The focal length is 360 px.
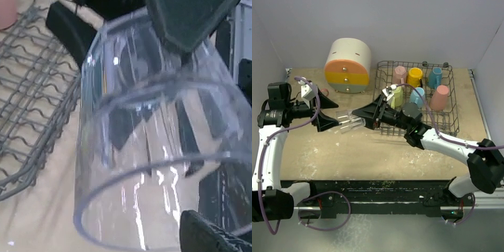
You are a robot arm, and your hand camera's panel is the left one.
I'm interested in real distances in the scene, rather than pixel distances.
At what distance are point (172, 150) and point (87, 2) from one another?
6.72 inches

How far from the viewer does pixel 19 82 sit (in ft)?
1.889

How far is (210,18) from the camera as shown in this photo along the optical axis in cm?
16.0

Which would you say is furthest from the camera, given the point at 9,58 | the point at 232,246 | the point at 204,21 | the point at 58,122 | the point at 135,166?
the point at 9,58

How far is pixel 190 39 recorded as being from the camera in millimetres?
146

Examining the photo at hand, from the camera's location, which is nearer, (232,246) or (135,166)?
(232,246)

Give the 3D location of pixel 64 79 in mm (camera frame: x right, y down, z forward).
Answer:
(-103, -76, 604)

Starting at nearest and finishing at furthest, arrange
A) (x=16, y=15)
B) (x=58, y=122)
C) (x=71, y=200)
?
1. (x=71, y=200)
2. (x=58, y=122)
3. (x=16, y=15)

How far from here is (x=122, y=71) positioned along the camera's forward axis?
14.8 centimetres

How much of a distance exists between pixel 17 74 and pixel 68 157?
0.179m

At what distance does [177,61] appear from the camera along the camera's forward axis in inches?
5.63

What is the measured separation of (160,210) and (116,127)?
0.215 feet

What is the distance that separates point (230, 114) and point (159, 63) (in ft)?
0.107

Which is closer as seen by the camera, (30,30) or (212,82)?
(212,82)

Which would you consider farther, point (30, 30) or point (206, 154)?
point (30, 30)

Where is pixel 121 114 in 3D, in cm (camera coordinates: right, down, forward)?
(-0.2, -0.4, 13.5)

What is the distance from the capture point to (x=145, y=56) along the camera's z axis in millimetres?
148

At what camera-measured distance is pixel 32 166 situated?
477 millimetres

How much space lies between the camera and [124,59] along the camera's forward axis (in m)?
0.151

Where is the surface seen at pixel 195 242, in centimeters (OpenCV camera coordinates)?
(2.4, 4.1, 12.5)

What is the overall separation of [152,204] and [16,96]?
0.433m

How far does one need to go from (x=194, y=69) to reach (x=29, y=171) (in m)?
0.385

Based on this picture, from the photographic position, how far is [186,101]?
134 mm
